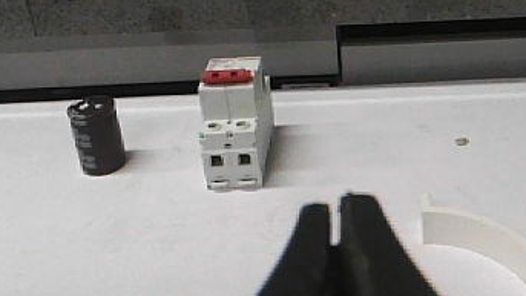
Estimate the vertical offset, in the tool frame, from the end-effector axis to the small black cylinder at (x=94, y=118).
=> down: 140 mm
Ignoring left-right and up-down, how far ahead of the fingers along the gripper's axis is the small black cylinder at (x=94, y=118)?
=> about 341 mm
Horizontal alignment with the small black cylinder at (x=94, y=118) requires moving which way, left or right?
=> left
